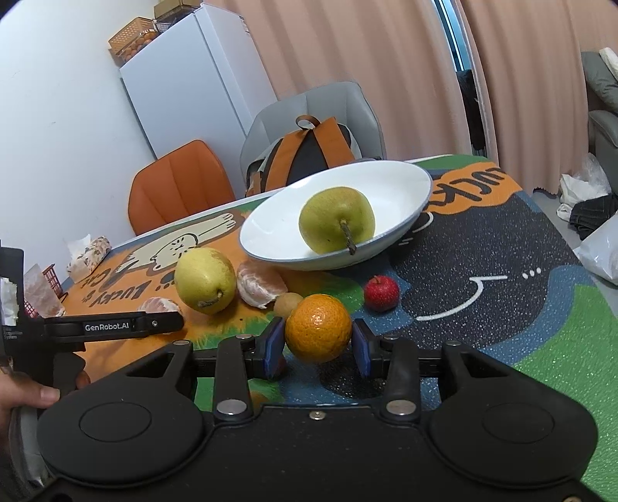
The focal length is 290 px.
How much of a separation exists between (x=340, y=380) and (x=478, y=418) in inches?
4.92

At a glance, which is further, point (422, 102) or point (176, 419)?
point (422, 102)

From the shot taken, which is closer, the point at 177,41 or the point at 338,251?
the point at 338,251

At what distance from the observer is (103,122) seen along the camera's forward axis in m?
0.891

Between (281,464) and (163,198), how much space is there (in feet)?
4.145

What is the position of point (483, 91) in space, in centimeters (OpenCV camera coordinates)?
(83.4, -82.4, 110.5)

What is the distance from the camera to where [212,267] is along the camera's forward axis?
23.4cm

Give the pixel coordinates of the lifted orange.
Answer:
(318, 328)

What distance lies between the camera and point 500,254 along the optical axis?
0.199 metres

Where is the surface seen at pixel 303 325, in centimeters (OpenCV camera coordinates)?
(-0.6, 3.1, 12.5)

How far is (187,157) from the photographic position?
106.4 cm

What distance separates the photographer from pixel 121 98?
0.977m

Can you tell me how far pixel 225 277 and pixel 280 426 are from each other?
198 millimetres

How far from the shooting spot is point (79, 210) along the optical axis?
79.6 centimetres

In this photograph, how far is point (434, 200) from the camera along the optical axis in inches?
11.89

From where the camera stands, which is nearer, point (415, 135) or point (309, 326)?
point (309, 326)

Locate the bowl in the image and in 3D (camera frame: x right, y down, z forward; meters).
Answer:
[386, 170], at (0.083, -0.102, 0.331)

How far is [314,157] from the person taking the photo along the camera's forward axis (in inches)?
28.32

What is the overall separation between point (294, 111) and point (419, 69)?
799 millimetres
